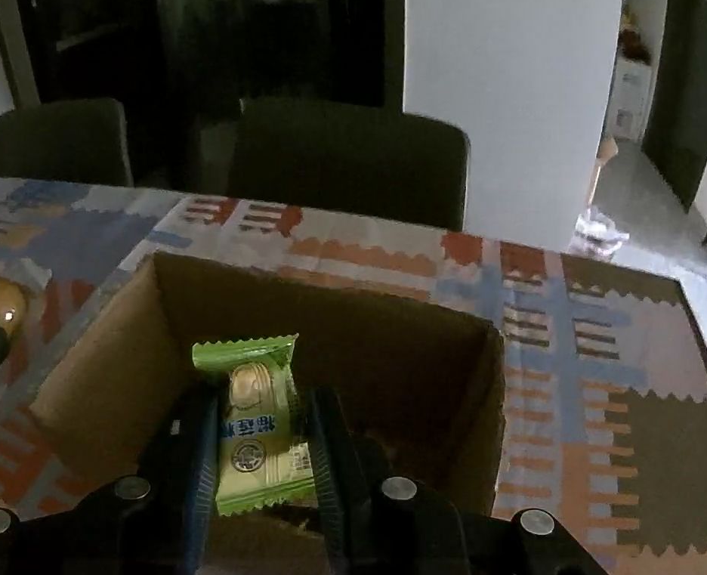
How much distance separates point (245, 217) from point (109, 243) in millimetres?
188

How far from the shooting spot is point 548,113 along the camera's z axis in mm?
1182

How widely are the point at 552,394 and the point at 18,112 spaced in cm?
103.3

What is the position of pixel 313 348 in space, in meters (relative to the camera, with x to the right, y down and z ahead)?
(-0.027, 0.041, 0.310)

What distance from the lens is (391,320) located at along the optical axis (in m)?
0.278

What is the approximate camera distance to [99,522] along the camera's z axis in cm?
6.2

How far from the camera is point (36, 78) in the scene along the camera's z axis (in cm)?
147.9

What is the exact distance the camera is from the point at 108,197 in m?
0.648

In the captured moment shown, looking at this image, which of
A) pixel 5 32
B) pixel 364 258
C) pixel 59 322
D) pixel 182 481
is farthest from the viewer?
pixel 5 32

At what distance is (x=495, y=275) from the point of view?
0.538m

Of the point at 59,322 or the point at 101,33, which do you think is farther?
the point at 101,33

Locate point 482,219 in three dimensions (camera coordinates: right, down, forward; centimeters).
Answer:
(41.8, -21.2, 144.7)

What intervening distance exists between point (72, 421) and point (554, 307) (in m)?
0.482

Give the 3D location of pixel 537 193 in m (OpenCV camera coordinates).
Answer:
(0.578, -0.281, 1.346)

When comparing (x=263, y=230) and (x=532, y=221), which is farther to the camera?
(x=532, y=221)

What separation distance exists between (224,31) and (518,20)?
0.899m

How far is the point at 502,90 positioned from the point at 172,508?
4.337 ft

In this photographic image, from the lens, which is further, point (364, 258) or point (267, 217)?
point (267, 217)

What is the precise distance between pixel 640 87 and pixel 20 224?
141.59 inches

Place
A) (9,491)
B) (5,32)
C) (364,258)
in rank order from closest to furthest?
(9,491) < (364,258) < (5,32)

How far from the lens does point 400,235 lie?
1.936 ft

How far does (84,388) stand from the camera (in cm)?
23.8

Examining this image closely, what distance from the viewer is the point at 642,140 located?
9.489 ft
